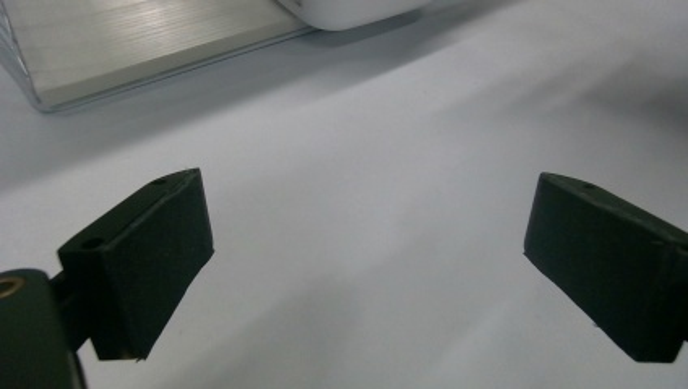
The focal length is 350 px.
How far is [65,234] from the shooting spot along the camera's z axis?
0.493 ft

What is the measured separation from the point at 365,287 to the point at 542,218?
7.8 cm

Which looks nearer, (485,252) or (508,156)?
(485,252)

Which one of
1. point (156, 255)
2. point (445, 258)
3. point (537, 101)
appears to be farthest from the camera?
point (537, 101)

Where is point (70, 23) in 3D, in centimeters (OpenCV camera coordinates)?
(-17.0, -10.7, 21.7)

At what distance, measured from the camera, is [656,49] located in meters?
0.28

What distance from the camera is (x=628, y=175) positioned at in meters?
0.20

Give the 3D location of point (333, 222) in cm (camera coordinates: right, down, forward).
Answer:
(-0.5, 1.3, 16.4)

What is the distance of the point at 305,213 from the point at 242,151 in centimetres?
5.1

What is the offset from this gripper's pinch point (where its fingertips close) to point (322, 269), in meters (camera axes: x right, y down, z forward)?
(-0.019, 0.030, 0.038)

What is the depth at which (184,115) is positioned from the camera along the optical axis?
198mm

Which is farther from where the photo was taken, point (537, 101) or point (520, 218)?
point (537, 101)

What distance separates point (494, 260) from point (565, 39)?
22.4cm

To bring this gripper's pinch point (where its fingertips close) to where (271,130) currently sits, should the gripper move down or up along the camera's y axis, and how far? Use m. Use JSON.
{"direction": "up", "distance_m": 0.038}

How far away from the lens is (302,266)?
0.491 feet

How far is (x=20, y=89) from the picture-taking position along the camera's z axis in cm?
19.9

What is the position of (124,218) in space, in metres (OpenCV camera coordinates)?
(-0.043, 0.005, 0.069)

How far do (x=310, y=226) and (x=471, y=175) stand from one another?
0.296ft

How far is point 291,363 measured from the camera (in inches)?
5.01

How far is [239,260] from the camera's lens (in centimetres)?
14.9

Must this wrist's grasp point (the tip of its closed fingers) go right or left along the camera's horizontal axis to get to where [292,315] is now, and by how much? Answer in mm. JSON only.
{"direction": "left", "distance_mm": 30}

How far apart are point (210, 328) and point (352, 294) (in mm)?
56

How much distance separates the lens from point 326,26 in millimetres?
225

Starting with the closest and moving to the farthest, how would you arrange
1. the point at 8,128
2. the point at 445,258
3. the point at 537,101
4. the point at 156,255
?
the point at 156,255 → the point at 445,258 → the point at 8,128 → the point at 537,101

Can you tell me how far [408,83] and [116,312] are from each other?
210 mm

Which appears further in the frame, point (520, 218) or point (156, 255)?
point (520, 218)

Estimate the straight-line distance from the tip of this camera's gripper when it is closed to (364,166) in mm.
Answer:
76
